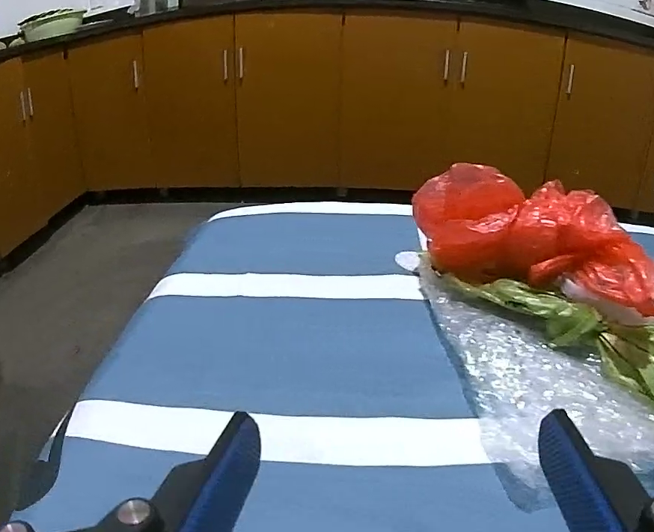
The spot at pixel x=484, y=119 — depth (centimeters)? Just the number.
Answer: 145
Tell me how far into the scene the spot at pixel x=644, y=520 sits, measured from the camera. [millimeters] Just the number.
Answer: 57
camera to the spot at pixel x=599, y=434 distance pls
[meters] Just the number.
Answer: 0.18
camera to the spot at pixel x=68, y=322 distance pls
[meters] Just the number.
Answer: 1.12
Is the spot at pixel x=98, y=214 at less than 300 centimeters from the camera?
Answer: Yes
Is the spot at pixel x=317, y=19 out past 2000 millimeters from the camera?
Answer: No
